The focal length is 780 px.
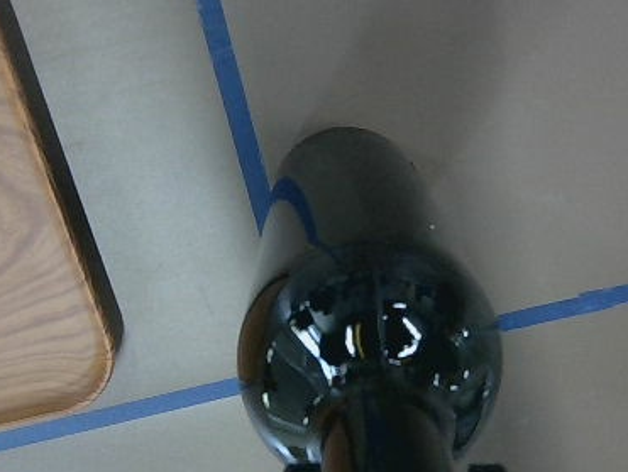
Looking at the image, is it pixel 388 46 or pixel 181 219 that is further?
pixel 181 219

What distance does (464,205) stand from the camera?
1.181ft

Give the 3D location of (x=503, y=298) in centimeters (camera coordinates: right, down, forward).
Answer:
(9.2, 3.0, 37.9)

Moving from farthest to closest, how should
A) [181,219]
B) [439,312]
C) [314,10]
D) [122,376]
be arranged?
1. [122,376]
2. [181,219]
3. [314,10]
4. [439,312]

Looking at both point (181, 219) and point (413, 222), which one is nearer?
point (413, 222)

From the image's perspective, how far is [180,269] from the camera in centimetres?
36.4

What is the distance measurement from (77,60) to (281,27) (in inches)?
3.37

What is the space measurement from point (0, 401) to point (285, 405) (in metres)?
0.23

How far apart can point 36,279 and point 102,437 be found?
3.54 inches

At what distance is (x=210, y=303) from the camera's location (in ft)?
1.22

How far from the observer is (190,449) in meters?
0.40

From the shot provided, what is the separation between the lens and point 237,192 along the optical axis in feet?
1.15

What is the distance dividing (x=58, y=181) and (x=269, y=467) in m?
0.18

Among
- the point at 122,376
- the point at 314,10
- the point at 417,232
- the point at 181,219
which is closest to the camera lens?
the point at 417,232

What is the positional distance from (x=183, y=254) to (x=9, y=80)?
104mm

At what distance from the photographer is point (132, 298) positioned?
1.206 ft

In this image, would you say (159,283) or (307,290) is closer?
(307,290)

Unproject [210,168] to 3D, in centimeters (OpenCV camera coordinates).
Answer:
(-4.5, -3.0, 34.7)

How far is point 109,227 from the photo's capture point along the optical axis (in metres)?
0.35

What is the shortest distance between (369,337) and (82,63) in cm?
20.0

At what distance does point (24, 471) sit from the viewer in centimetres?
39.8

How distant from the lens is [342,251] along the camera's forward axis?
210mm

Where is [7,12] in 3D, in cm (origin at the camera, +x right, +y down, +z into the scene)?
(-12.3, -9.0, 31.9)
